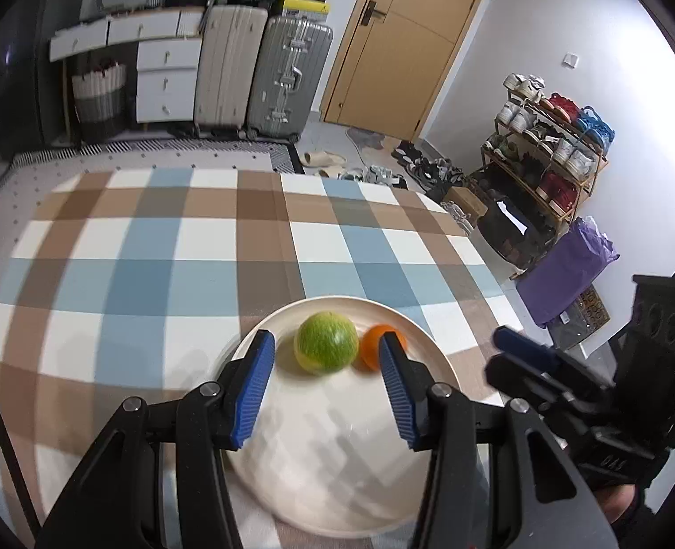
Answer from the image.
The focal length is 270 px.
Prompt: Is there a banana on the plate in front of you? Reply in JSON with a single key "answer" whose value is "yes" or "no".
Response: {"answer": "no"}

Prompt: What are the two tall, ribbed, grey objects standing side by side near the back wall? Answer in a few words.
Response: Two hard-shell suitcases

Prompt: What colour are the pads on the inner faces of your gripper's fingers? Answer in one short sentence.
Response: The pads are blue.

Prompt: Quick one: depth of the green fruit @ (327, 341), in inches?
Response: 8.2

